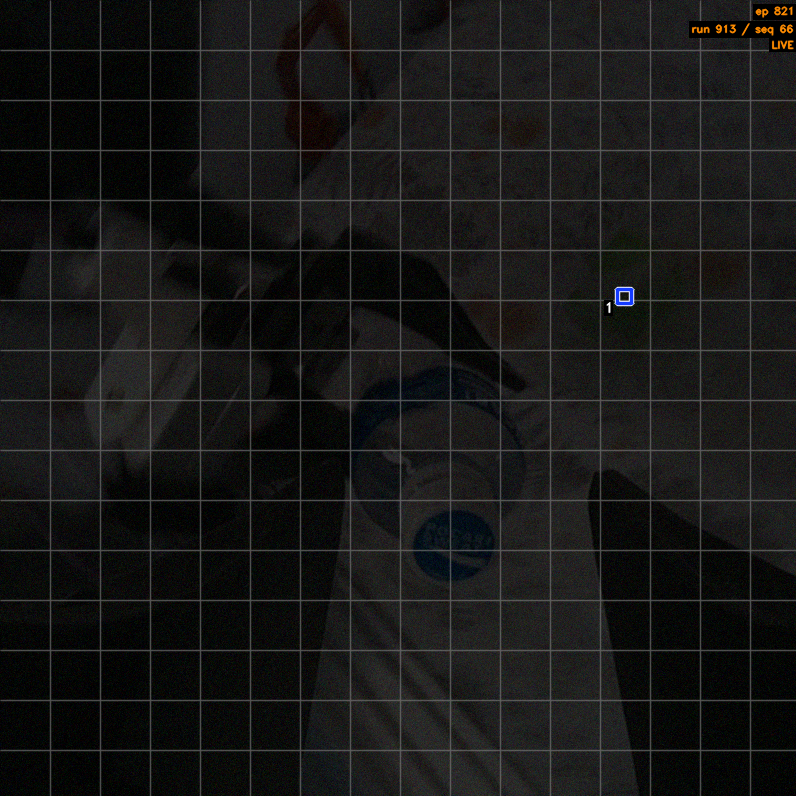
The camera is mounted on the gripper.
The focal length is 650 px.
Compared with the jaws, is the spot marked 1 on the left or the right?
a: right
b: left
a: right

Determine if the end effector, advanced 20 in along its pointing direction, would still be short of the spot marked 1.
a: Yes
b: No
b: No

